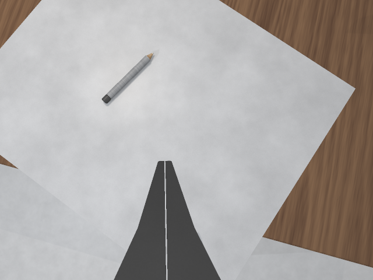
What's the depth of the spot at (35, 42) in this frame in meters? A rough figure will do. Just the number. 0.27
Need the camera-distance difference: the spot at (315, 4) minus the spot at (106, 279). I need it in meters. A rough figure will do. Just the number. -0.75
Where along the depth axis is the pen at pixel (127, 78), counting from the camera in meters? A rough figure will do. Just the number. 0.27
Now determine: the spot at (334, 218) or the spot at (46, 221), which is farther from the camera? spot at (46, 221)
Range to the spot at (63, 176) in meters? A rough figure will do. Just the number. 0.25
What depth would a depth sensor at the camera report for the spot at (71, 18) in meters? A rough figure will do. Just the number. 0.28
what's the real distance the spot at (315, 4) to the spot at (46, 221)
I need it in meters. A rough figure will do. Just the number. 1.33
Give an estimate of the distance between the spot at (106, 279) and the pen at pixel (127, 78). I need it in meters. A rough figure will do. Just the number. 1.18
